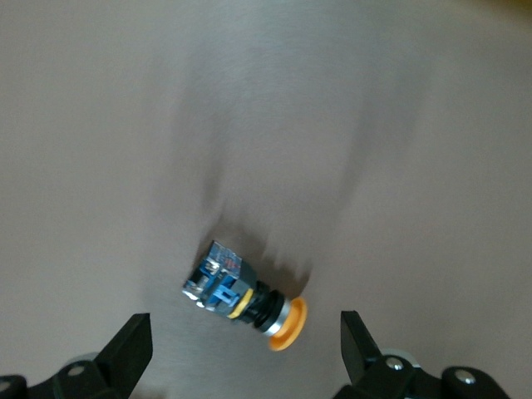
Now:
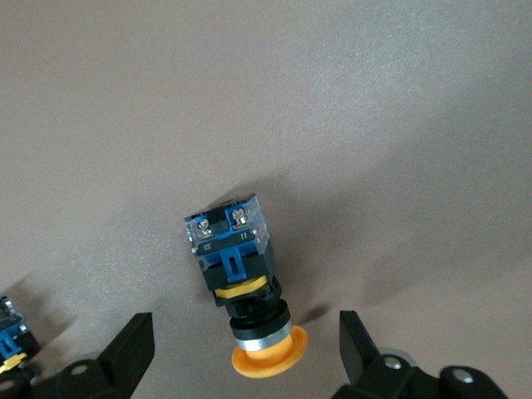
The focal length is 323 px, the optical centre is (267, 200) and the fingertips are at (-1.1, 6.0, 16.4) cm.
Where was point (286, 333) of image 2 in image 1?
[288, 309]
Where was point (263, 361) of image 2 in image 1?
[284, 335]
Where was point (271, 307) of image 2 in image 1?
[268, 301]
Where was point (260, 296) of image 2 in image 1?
[255, 301]
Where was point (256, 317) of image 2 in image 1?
[265, 312]
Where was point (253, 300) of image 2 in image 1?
[253, 306]
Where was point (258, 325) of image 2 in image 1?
[269, 315]
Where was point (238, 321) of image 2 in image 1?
[257, 321]
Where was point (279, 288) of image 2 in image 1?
[266, 286]
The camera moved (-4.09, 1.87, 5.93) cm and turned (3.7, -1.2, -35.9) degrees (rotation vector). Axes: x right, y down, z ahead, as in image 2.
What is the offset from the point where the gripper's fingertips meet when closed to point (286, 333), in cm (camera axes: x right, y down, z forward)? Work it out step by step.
In image 1: (288, 309)
Lens distortion: small
Without the rotation = (288, 309) rotated by (-3.7, 1.2, 35.9) degrees = (219, 325)
Disparity in x = 219 - 286 = -67 px
Pixels from centre = 219 - 267 = -48 px
Depth = (focal length · move right - pixels from centre · move ahead) / disparity = (323 · (-4.09) - (-48) · 5.93) / (-67) = (-1321.07 - (-284.64)) / (-67) = -1036.43 / (-67) = 15.5 cm
Right of the camera = (x - centre x) · depth / focal length = (286 - 267) · 15.5 / 323 = 0.9 cm
Down from the camera = (y - centre y) · depth / focal length = (333 - 200) · 15.5 / 323 = 6.4 cm
Offset = (right, down, depth) - fingertips = (0.9, 6.4, 15.5) - (-1.1, 6.0, 16.4) = (2.0, 0.4, -0.9) cm
If I closed now, would that point be between the fingertips? yes
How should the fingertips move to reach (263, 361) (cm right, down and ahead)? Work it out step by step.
In image 1: (284, 335)
Lens distortion: small
Without the rotation = (284, 335) rotated by (-3.7, 1.2, 35.9) degrees = (200, 344)
Disparity in x = 200 - 263 = -63 px
Pixels from centre = 200 - 267 = -67 px
Depth = (focal length · move right - pixels from centre · move ahead) / disparity = (323 · (-4.09) - (-67) · 5.93) / (-63) = (-1321.07 - (-397.31)) / (-63) = -923.76 / (-63) = 14.7 cm
Right of the camera = (x - centre x) · depth / focal length = (263 - 267) · 14.7 / 323 = -0.2 cm
Down from the camera = (y - centre y) · depth / focal length = (361 - 200) · 14.7 / 323 = 7.3 cm
Offset = (right, down, depth) - fingertips = (-0.2, 7.3, 14.7) - (-1.1, 6.0, 16.4) = (0.9, 1.3, -1.7) cm
If I closed now, would that point be between the fingertips? maybe
